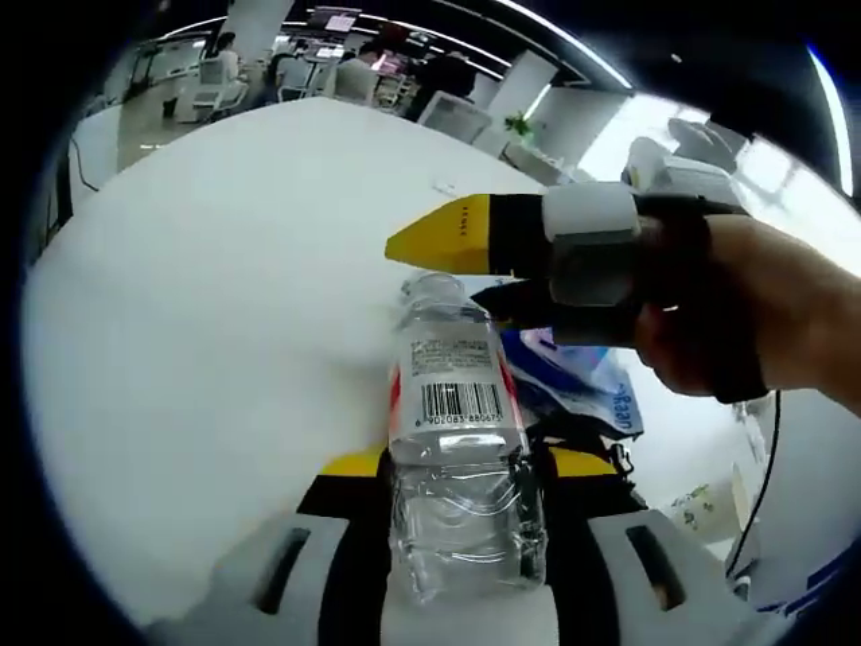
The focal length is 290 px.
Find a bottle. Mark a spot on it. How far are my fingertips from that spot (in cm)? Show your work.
Where the fingertips would meet: pixel (452, 441), depth ≈ 12.4 cm
Bottle: pixel (455, 413), depth ≈ 9.5 cm
Ahead = object depth - fingertip depth = 9.5 - 12.4 = -2.9 cm
Right of the fingertips ≈ 0.2 cm
Down from the fingertips ≈ -2.2 cm
Total distance = √(ahead² + right² + down²) = √((-2.9)² + 0.2² + (-2.2)²) = 3.6 cm
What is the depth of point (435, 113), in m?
1.399
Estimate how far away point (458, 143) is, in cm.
75.3
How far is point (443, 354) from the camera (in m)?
0.110
